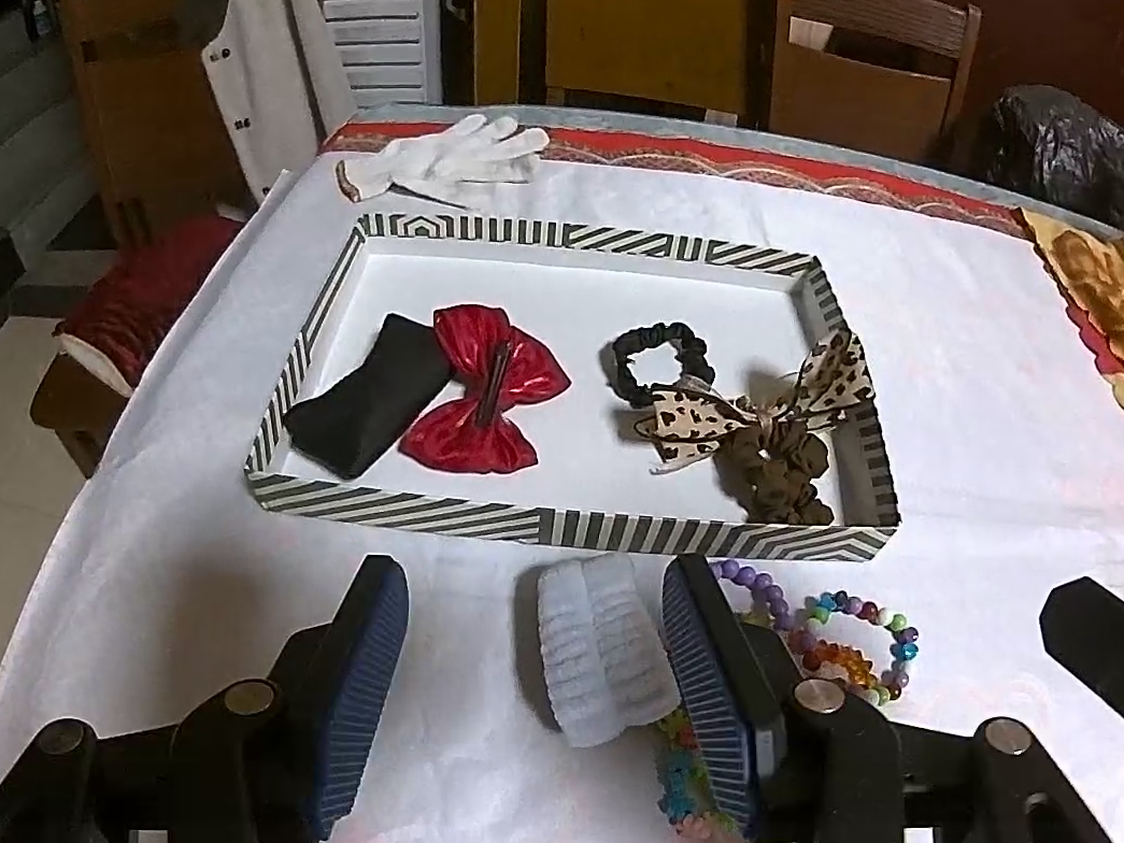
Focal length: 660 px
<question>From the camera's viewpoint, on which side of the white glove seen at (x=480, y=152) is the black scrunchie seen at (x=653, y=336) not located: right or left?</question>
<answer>left</answer>
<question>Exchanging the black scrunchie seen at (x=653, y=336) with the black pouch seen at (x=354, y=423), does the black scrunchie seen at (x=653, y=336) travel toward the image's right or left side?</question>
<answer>left</answer>
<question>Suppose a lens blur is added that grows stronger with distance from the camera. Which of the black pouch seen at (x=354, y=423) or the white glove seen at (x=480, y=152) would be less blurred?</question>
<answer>the black pouch</answer>
